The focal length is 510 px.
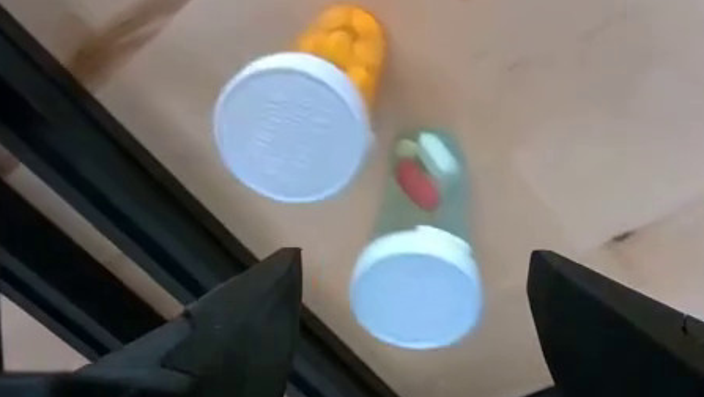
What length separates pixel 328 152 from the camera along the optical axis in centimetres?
8.9

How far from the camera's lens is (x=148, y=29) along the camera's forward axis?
0.481ft

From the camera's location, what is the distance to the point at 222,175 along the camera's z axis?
0.170m

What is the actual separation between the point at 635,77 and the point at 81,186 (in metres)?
0.160

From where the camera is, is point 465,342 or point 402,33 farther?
point 465,342

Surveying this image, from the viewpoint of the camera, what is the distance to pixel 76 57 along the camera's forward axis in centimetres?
15.5

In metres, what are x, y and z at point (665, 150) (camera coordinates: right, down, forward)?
(0.090, -0.014, 0.140)

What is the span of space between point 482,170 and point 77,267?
0.456 feet

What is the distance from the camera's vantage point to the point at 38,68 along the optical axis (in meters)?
0.147

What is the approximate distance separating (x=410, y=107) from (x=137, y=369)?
0.349ft

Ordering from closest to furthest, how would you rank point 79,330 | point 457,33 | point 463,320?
point 463,320 < point 457,33 < point 79,330

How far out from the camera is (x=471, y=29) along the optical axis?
0.432 ft

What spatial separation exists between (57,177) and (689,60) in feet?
0.581

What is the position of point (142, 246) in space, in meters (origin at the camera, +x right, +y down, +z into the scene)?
(-0.065, 0.015, 0.162)

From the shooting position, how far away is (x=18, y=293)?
0.557ft

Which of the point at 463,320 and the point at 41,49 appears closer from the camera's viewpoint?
the point at 463,320

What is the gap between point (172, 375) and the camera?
0.191ft

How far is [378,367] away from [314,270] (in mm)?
54

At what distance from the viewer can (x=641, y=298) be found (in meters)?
0.078

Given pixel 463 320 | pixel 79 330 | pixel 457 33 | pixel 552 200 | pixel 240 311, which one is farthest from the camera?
pixel 79 330

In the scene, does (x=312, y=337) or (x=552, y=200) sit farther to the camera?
(x=312, y=337)

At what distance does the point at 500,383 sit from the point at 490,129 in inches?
4.41

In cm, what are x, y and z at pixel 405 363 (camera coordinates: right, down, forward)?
(2.2, 6.6, 20.5)
